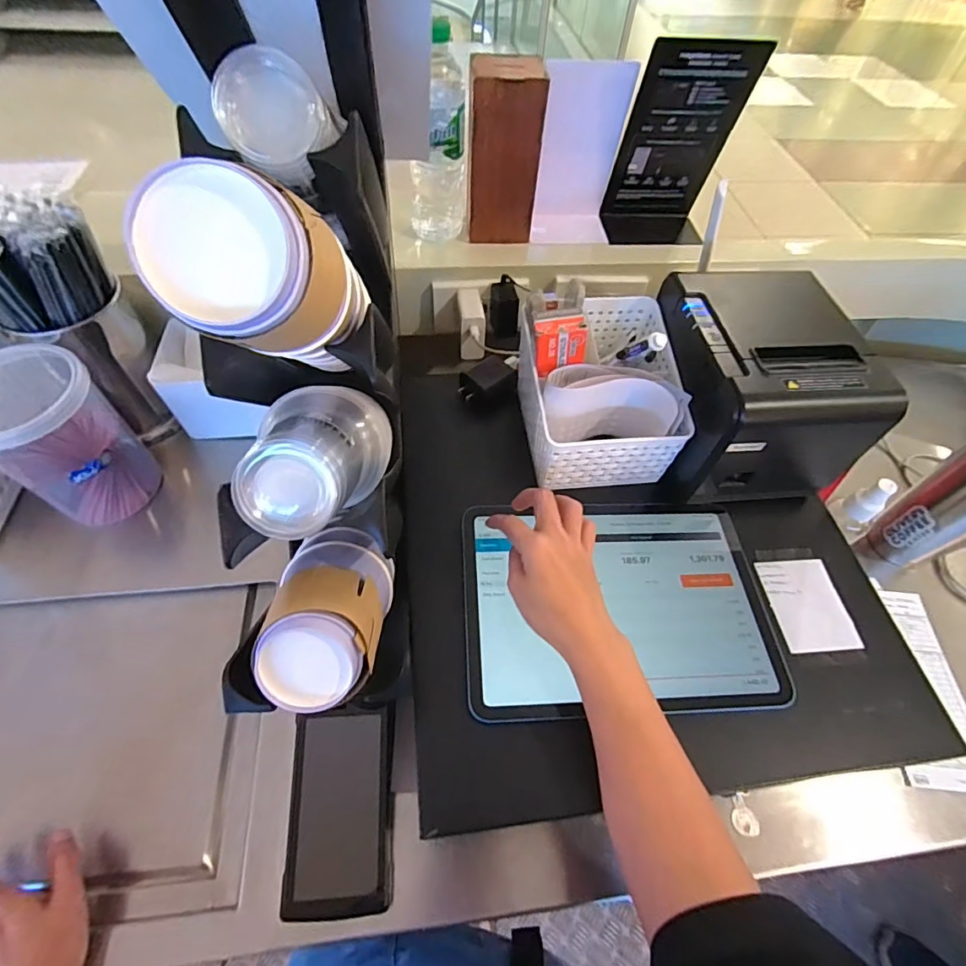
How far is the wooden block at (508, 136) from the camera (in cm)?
56.9
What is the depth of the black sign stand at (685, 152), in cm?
60.2
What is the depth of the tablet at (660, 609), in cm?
41.8
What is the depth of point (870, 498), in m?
0.450
